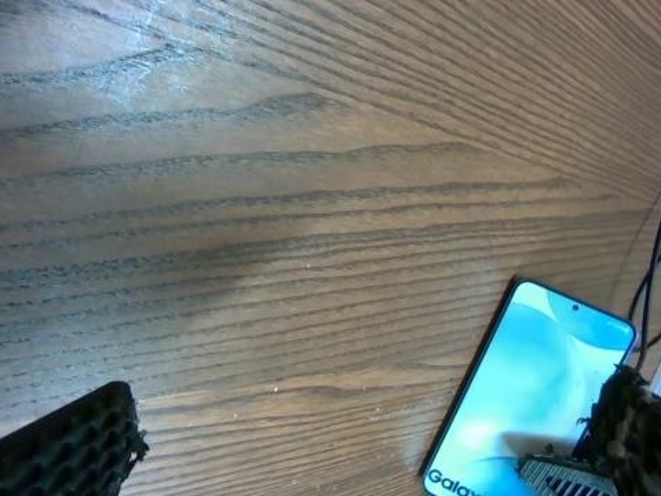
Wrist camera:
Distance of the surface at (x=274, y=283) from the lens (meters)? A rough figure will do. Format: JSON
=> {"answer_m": 0.18}
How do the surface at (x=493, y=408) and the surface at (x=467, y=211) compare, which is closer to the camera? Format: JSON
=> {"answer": "surface at (x=467, y=211)"}
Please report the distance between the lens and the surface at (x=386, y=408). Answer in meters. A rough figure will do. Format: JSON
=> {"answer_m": 0.25}
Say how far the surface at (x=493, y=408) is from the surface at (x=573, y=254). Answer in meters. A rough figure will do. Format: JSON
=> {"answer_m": 0.12}
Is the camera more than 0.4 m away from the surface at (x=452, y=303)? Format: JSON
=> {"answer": false}
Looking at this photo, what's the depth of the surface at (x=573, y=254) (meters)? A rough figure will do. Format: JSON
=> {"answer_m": 0.30}
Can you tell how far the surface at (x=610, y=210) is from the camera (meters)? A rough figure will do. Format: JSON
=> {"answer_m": 0.31}
